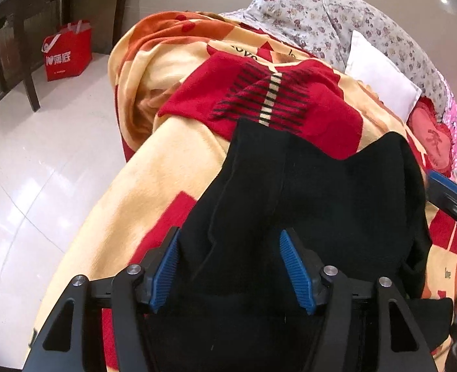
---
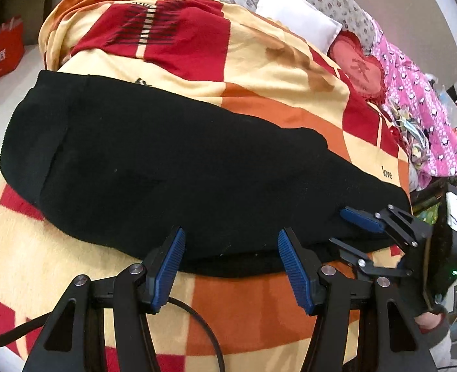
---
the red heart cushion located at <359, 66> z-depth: 26.7 inches
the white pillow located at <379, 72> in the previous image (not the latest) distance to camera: 19.3 inches
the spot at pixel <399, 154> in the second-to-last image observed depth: 5.3 inches
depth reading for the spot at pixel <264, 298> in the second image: 5.9 inches
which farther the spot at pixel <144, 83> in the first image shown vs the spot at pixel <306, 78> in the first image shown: The spot at pixel <144, 83> in the first image shown
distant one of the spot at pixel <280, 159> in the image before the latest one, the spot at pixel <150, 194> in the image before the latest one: The spot at pixel <280, 159> in the image before the latest one
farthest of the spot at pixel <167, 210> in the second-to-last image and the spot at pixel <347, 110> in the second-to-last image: The spot at pixel <347, 110> in the second-to-last image
